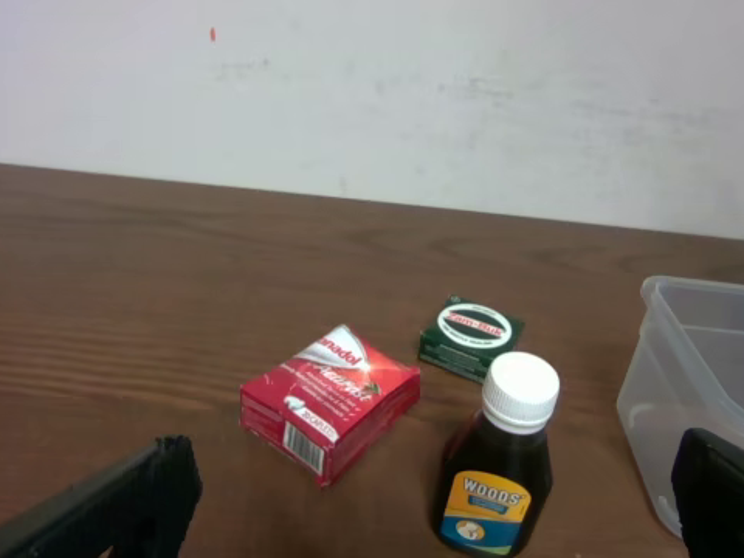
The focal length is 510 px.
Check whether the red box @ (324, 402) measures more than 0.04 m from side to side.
Yes
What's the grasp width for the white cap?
About 0.030 m
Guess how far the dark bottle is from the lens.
About 0.221 m
